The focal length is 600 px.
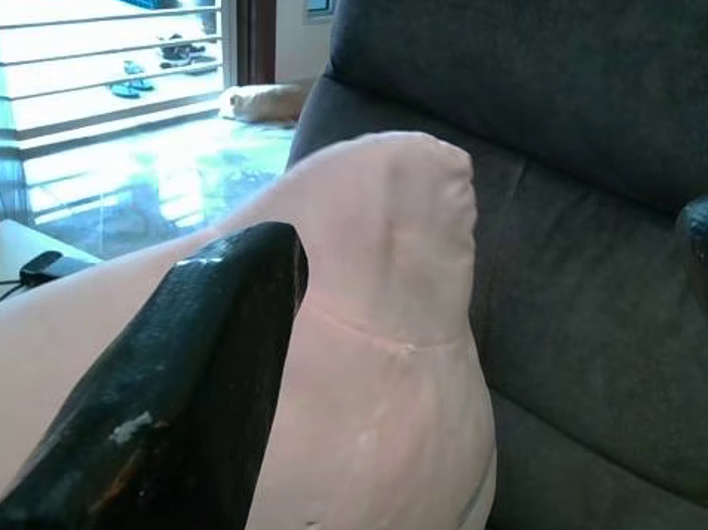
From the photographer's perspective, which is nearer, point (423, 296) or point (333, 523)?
point (333, 523)

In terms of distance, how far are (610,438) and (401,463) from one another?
263 millimetres

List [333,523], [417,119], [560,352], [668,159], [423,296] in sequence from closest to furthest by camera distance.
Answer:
[333,523] < [423,296] < [668,159] < [560,352] < [417,119]

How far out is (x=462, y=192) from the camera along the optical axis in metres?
0.30

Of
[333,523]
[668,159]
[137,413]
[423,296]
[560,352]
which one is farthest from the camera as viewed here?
[560,352]

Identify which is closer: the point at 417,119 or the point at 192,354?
the point at 192,354

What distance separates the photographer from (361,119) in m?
0.58

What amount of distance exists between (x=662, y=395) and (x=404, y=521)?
26.3cm

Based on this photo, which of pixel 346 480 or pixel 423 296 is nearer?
pixel 346 480

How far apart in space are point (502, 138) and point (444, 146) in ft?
0.68

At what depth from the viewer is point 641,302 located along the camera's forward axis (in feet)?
1.46

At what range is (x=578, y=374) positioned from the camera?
0.47m

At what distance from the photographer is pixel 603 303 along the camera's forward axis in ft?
1.50

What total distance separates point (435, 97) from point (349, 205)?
28.4 centimetres

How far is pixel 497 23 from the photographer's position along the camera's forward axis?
1.517ft

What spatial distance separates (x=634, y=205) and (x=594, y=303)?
0.08 m

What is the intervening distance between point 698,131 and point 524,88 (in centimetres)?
13.3

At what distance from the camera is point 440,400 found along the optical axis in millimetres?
305

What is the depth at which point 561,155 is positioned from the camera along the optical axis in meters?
0.47

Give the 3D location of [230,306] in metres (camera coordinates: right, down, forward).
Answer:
(-0.014, 0.005, 0.071)

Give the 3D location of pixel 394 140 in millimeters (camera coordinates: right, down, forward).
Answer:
(21, -67, 316)

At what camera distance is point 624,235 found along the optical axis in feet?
1.49

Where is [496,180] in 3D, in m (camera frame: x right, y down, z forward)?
(0.122, -0.073, 0.506)
